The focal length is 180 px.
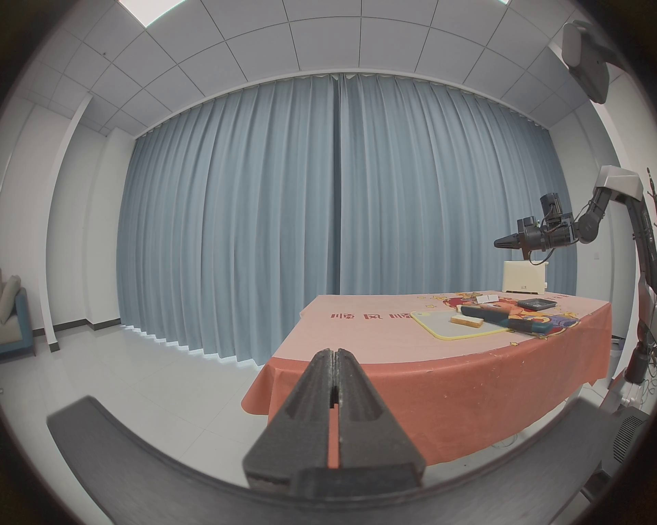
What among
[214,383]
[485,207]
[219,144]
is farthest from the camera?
[219,144]

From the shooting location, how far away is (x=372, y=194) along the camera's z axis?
1254 millimetres

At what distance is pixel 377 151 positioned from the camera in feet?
4.175

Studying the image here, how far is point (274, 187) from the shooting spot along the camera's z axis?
1317 mm

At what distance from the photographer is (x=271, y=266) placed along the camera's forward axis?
133.5 centimetres

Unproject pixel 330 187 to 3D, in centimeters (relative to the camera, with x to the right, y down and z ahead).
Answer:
(2.2, -54.5, 126.8)

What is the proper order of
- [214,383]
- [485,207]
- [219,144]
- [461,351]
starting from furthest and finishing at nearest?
[219,144] → [485,207] → [214,383] → [461,351]

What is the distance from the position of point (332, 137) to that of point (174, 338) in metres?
2.475

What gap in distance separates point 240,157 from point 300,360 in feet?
5.531

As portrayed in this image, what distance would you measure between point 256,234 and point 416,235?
1.226 m

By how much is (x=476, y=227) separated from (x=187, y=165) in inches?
109.80

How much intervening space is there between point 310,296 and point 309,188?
31.80 inches

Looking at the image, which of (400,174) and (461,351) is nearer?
(461,351)

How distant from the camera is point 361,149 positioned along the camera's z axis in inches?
50.22

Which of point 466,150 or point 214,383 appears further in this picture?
point 466,150

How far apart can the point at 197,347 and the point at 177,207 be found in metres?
1.399

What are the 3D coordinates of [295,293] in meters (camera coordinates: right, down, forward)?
(-0.238, 0.247, 1.301)

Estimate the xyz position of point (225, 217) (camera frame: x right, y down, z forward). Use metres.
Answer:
(-0.872, -0.360, 1.360)

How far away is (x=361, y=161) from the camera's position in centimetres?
127.4

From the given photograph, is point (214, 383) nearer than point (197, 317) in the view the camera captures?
Yes

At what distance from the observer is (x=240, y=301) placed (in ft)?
4.428

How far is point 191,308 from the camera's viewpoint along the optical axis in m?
1.376

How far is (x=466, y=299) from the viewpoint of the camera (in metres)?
0.613
